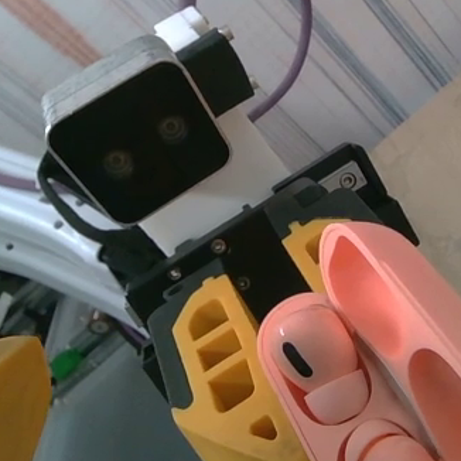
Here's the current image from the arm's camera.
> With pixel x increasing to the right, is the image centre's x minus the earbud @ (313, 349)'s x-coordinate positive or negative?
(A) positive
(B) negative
(B) negative
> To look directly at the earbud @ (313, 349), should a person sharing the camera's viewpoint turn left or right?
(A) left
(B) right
(B) right
